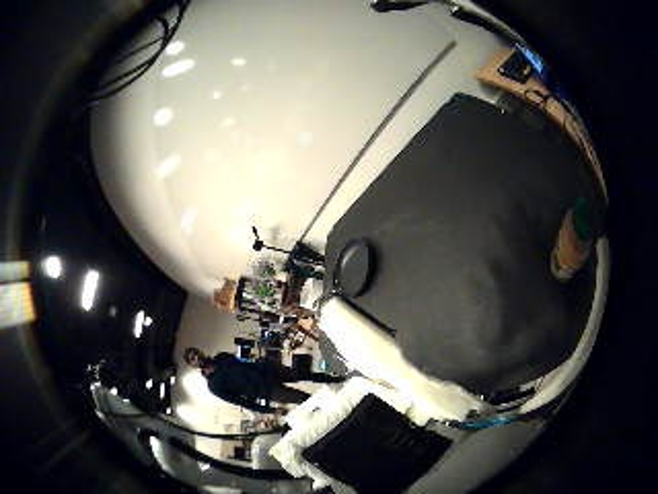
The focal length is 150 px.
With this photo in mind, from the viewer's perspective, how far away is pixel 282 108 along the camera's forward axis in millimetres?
557

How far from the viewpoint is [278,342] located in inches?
176.83

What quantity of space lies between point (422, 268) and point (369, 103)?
0.681 meters

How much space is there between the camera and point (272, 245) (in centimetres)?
144.8

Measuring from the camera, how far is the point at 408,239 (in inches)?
19.62

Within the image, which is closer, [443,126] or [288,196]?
[443,126]

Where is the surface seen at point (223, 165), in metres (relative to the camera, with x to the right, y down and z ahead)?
(-0.648, -0.474, 0.793)

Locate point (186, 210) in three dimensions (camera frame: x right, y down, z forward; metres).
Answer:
(-1.288, -0.294, 1.100)

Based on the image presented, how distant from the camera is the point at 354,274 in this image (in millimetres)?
703

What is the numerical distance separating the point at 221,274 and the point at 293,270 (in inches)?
58.50

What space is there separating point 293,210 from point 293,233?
0.815 feet

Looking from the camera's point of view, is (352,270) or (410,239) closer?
(410,239)

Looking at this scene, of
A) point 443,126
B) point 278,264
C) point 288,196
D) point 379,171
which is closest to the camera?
point 443,126

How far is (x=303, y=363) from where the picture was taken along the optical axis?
8.278ft

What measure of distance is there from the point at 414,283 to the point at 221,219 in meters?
1.425

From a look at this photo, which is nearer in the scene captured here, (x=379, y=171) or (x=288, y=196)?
(x=379, y=171)

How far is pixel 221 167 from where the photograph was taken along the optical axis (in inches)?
31.56

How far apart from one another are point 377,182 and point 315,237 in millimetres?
694

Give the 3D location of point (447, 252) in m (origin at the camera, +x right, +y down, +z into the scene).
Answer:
(0.306, 0.022, 0.356)

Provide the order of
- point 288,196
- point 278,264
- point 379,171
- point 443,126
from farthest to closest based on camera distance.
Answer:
point 278,264 → point 288,196 → point 379,171 → point 443,126

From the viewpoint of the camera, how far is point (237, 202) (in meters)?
1.034

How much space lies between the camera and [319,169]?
0.823 meters

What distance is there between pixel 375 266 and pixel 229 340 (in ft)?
18.123
